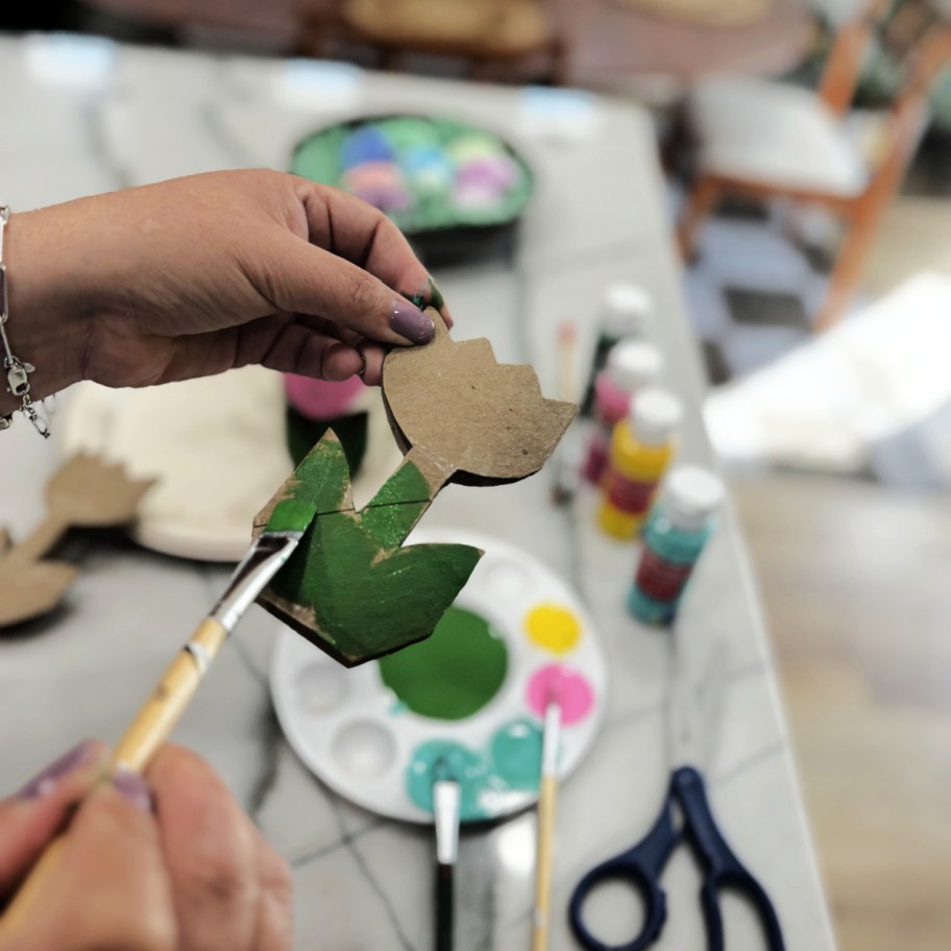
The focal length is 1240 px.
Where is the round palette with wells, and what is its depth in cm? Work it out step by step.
Location: (453, 695)
Opposite edges: (299, 754), (596, 638)
Span in pixels = sqrt((596 - 299)**2 + (754 - 638)**2) = 319 px
Real span ~ 16.1 cm
Distance = focal length * real span / span in pixels = 1240 * 16.1 / 319 = 62.6 cm
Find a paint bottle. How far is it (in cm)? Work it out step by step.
Location: (674, 543)
Opposite edges: (644, 623), (701, 468)
Span in pixels = sqrt((701 - 644)**2 + (623 - 468)**2) = 165 px
Real span ~ 8.6 cm
Distance = focal length * real span / span in pixels = 1240 * 8.6 / 165 = 64.6 cm
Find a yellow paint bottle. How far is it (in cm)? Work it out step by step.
Location: (638, 460)
Opposite edges: (613, 535), (661, 389)
Span in pixels = sqrt((661 - 613)**2 + (535 - 389)**2) = 154 px
Real span ~ 8.5 cm
Distance = focal length * real span / span in pixels = 1240 * 8.5 / 154 = 68.4 cm
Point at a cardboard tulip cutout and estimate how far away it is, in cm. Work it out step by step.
Location: (436, 449)
Opposite edges: (311, 640), (502, 365)
Span in pixels = sqrt((502 - 311)**2 + (640 - 365)**2) = 335 px
Real span ~ 14.6 cm
Distance = focal length * real span / span in pixels = 1240 * 14.6 / 335 = 54.0 cm
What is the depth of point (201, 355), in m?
0.671
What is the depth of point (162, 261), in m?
0.581
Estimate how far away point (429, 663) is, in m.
0.640
